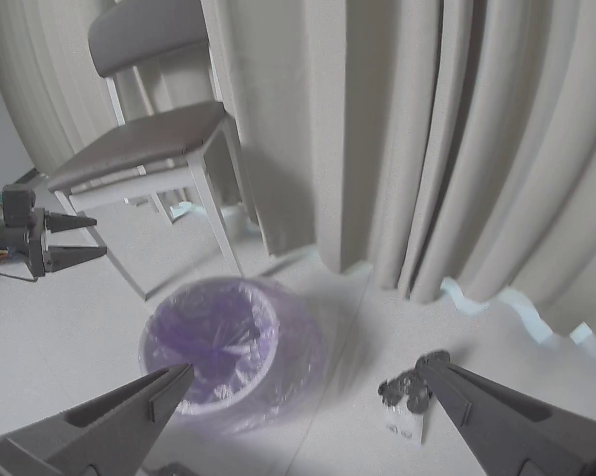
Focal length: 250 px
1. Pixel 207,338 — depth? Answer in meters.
0.441
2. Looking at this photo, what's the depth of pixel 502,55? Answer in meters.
0.218
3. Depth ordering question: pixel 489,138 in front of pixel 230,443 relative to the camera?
yep
